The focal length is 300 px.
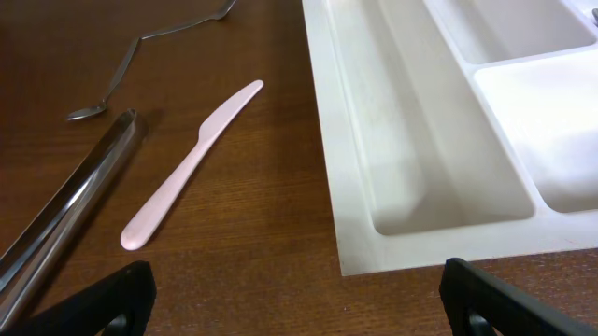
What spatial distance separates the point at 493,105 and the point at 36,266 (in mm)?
330

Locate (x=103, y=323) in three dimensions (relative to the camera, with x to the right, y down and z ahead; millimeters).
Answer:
(-47, 37, 72)

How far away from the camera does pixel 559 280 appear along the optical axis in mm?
163

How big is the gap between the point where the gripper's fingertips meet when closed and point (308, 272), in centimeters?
9.7

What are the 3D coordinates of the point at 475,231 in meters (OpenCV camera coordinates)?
(0.084, 0.030, 0.145)

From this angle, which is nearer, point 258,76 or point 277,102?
point 277,102

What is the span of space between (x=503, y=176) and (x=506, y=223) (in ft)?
0.100

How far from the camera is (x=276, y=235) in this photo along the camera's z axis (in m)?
0.203

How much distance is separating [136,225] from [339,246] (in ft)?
0.505

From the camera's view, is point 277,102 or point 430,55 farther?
point 277,102

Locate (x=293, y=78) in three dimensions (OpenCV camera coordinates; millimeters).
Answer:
(-6, -83, 278)

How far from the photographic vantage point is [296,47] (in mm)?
300

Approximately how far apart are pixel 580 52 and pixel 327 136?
157mm

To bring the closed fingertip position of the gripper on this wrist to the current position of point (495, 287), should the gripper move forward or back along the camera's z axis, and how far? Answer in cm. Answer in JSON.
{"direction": "back", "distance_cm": 2.3}

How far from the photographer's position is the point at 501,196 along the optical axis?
0.539 ft

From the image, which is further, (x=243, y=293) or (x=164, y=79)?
(x=164, y=79)

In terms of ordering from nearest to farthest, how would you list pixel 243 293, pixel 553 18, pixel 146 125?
pixel 243 293, pixel 553 18, pixel 146 125

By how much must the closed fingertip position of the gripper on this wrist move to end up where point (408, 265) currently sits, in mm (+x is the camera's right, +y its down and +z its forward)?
(52, 12, 46)

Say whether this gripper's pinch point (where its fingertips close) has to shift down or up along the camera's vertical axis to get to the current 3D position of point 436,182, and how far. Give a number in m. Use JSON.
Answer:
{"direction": "up", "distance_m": 0.025}

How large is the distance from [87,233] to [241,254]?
0.410 ft

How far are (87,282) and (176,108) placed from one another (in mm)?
157

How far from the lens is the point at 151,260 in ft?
0.680

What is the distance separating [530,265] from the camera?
0.169m

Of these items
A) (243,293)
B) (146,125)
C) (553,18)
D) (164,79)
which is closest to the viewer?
(243,293)

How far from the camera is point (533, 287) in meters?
0.163

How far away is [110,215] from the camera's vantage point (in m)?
0.232

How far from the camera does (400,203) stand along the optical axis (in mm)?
198
